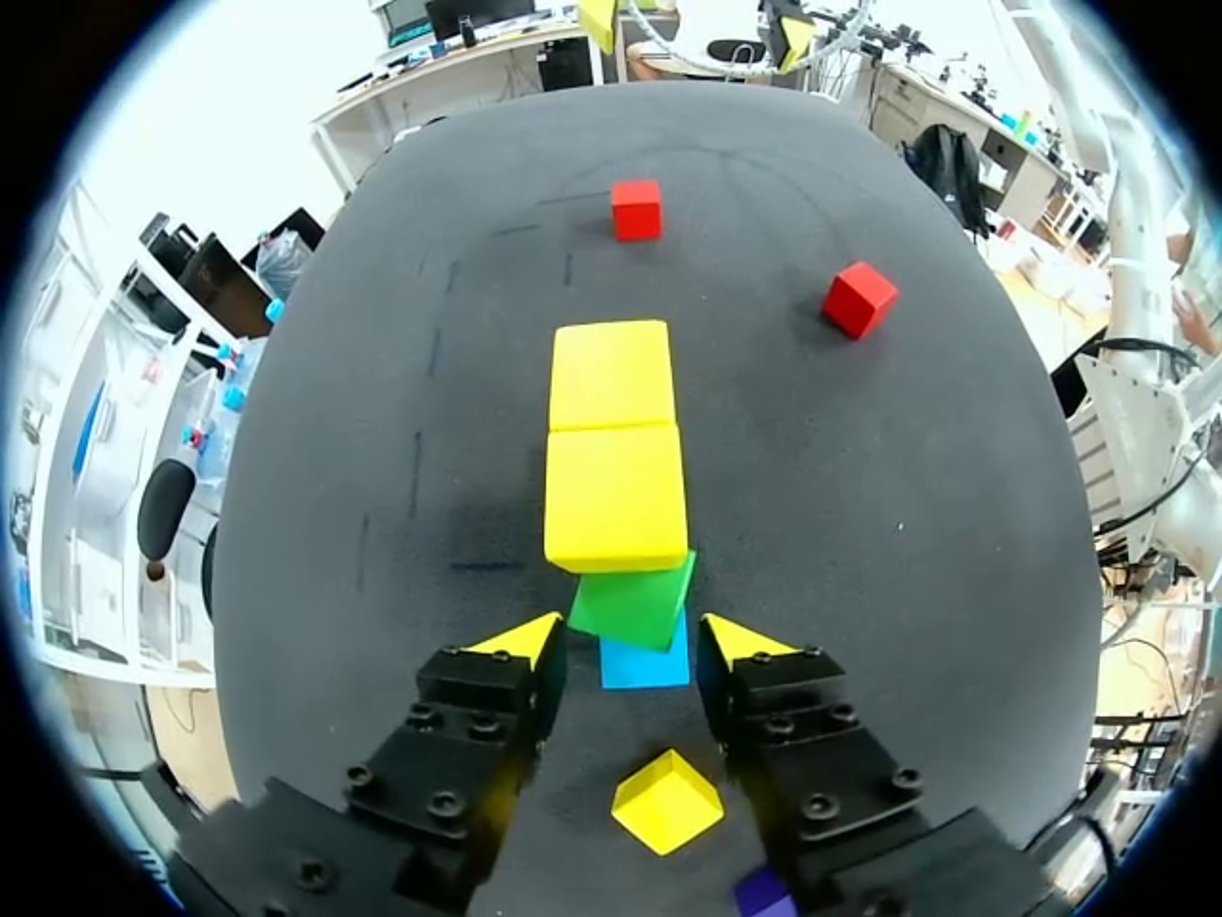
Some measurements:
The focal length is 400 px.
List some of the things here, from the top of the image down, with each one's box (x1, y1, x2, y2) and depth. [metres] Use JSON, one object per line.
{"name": "red cube", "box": [611, 180, 663, 243], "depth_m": 0.211}
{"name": "red cube", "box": [823, 262, 899, 338], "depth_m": 0.179}
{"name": "yellow cube", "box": [550, 321, 676, 432], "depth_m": 0.098}
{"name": "yellow cube", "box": [544, 424, 687, 573], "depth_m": 0.086}
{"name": "green cube", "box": [569, 552, 695, 651], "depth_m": 0.106}
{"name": "blue cube", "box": [600, 609, 691, 690], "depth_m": 0.126}

